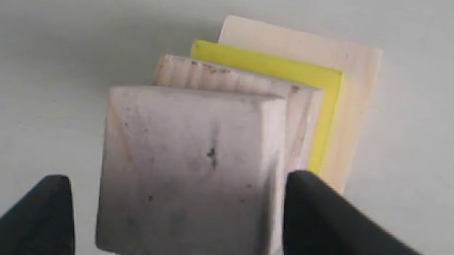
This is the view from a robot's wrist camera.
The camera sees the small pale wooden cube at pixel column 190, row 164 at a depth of 0.117 meters.
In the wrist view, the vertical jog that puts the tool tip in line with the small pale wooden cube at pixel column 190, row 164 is 0.013 meters up.
